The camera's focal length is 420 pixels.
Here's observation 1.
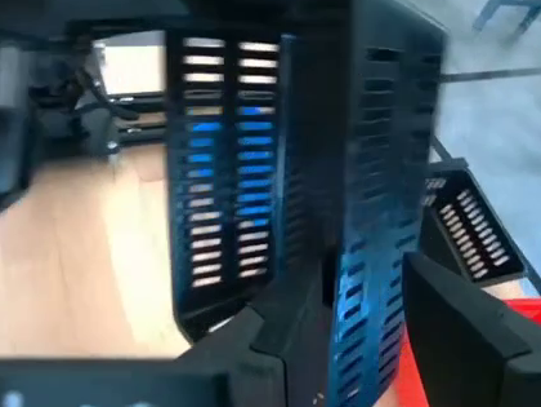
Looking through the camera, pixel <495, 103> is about 2163 mm away.
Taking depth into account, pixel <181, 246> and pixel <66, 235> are 332 mm apart.
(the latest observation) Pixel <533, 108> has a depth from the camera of 2245 mm.
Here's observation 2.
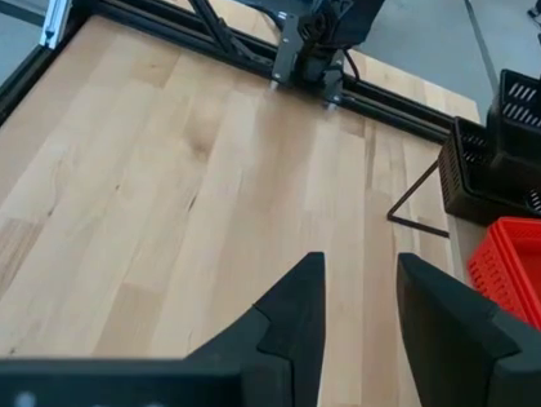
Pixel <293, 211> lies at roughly 570 mm from the camera.
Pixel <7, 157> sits 493 mm from the camera.
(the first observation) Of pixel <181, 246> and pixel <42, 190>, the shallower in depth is pixel <181, 246>.
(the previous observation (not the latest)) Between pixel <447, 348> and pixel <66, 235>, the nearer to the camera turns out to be pixel <447, 348>.
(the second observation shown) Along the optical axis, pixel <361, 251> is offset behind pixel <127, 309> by 141 mm.
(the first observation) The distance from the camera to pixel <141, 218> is 488 mm.
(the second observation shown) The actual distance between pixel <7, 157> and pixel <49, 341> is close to 223 mm.
